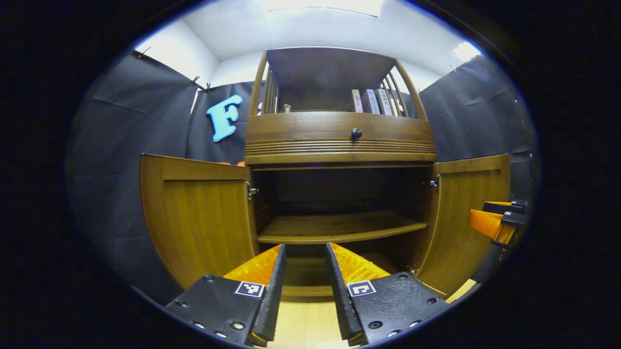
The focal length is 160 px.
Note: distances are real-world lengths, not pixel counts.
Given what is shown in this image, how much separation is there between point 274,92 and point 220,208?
64.4 centimetres

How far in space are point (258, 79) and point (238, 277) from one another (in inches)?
21.74

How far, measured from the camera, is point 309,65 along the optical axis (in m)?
0.527

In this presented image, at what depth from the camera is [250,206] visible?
1.149 feet

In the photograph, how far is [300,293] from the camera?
38.1 cm

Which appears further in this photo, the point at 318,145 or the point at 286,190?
the point at 286,190

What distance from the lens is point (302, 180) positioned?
26.17 inches

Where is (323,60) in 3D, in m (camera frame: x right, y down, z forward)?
(0.060, -0.571, 0.494)

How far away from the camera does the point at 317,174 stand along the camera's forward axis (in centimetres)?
66.7

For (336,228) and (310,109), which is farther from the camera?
(310,109)

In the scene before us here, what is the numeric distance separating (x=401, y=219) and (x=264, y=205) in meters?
0.467

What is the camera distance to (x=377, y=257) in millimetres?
580

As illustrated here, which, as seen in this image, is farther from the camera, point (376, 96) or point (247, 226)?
point (376, 96)

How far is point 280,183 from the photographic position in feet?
2.166

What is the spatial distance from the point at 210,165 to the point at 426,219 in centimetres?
56.2

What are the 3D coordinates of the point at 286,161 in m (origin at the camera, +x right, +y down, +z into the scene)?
(-0.052, -0.037, 0.342)

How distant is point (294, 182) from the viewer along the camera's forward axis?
66.3 cm

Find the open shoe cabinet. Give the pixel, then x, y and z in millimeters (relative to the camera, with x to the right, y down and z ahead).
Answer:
(339, 146), at (70, -79, 352)
